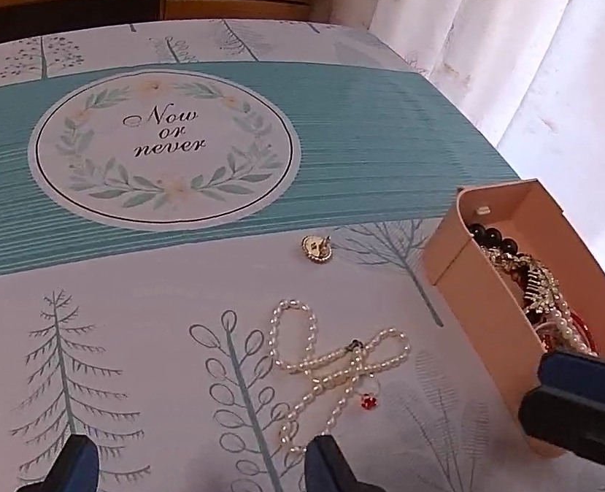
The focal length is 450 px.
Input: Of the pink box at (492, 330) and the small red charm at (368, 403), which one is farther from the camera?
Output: pink box
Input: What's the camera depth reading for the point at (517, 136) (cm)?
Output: 51.6
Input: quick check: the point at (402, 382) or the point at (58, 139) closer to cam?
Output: point at (402, 382)
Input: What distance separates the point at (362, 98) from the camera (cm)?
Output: 43.3
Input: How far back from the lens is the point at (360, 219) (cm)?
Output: 31.1
